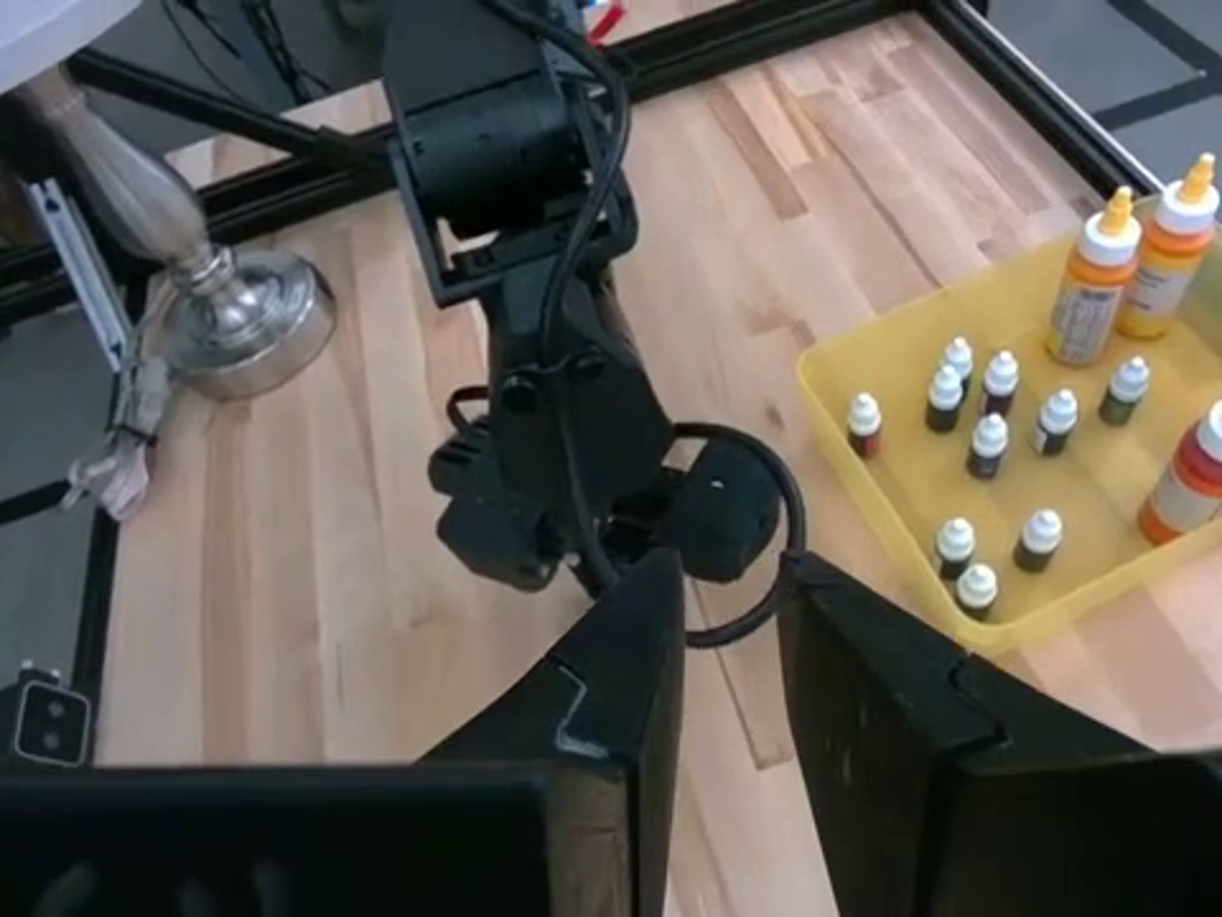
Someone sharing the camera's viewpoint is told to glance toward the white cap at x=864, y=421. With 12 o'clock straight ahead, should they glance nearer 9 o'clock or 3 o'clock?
3 o'clock
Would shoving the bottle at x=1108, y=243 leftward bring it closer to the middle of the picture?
yes
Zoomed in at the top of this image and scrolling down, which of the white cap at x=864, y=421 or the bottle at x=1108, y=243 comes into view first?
the bottle
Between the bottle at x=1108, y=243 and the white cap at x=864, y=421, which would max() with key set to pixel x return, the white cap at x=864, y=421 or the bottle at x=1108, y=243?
the bottle
